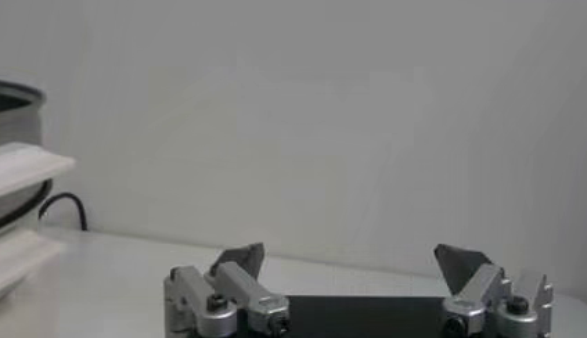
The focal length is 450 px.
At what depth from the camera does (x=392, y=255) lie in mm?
581

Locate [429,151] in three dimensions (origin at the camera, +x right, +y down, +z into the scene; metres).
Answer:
(0.165, -0.021, 0.536)

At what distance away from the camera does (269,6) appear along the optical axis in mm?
529

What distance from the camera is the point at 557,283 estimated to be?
0.553m

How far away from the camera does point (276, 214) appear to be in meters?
0.594

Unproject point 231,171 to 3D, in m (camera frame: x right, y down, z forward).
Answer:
(-0.078, 0.002, 0.590)

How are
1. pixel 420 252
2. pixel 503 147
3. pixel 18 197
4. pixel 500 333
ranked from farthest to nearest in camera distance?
pixel 420 252 > pixel 503 147 > pixel 18 197 > pixel 500 333

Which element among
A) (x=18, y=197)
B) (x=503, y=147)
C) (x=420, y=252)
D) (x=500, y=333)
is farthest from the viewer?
(x=420, y=252)

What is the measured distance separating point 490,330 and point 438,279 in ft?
1.503

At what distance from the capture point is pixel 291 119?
557 millimetres

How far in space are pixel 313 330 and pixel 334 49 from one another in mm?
425

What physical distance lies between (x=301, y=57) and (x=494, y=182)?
278mm

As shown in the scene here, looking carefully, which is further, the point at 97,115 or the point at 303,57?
the point at 97,115

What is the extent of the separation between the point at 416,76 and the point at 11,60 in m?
0.526

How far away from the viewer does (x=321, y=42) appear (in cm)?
52.6

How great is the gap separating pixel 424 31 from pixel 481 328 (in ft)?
1.379

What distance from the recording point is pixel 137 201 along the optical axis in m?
0.628

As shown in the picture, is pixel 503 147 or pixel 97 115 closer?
pixel 503 147

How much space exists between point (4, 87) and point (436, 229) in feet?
1.582

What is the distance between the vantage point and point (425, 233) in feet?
1.855

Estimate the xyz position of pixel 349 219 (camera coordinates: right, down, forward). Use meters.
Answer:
(0.072, 0.064, 0.578)

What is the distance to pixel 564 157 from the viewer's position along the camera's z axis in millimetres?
509

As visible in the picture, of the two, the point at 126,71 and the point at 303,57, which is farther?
the point at 126,71
